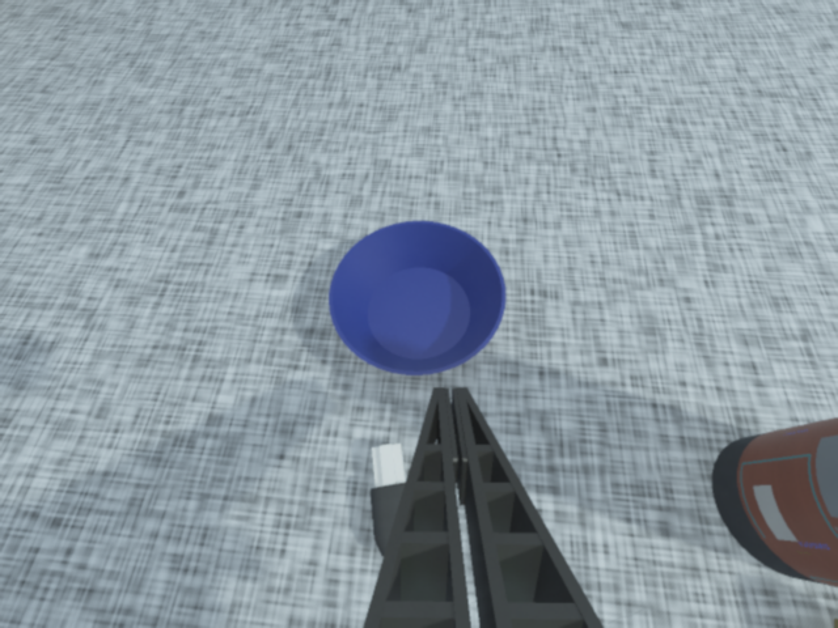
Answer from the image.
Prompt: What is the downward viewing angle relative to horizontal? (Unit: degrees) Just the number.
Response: 64

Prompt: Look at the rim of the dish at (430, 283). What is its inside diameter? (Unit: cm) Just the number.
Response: 7.6

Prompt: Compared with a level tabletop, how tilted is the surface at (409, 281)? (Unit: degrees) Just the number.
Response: 0

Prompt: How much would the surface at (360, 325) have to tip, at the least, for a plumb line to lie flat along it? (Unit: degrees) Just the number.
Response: 32

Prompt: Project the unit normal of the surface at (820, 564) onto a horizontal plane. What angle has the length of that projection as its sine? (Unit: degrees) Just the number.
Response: 90

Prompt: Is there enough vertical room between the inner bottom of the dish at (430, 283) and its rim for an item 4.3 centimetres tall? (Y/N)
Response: N

